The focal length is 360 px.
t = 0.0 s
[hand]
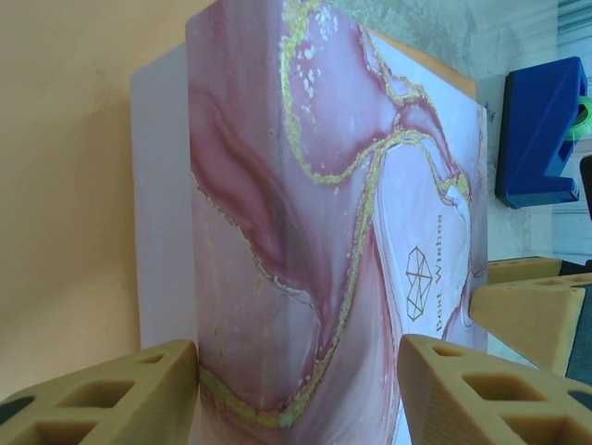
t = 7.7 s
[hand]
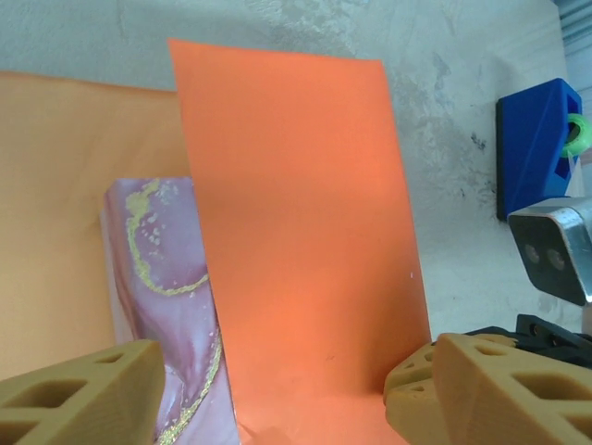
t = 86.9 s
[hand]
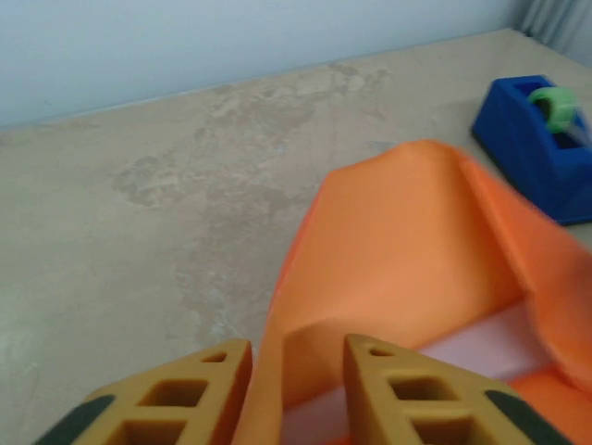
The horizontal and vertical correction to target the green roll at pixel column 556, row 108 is 23.6 centimeters to the right and 2.1 centimeters up.
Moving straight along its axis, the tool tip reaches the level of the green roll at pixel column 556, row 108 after 27.8 centimeters.
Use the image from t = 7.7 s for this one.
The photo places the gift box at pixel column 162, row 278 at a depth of 12.2 centimeters.
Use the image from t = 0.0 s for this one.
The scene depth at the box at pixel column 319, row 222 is 7.9 centimeters.
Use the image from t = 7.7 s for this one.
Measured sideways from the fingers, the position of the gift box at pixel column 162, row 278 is 4.7 centimeters to the left.
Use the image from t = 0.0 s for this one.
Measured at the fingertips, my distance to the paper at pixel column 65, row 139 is 9.6 centimeters.
